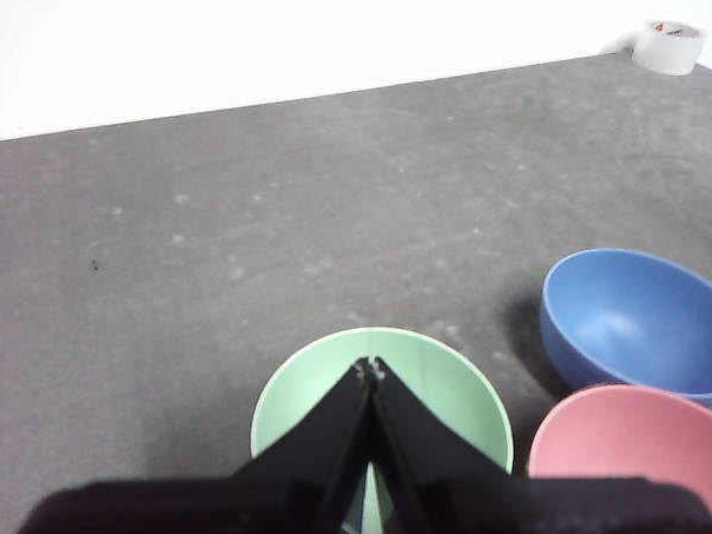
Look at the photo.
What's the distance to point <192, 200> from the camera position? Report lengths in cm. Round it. 61 centimetres
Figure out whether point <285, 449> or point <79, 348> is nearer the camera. point <285, 449>
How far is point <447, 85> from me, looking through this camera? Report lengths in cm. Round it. 89 centimetres
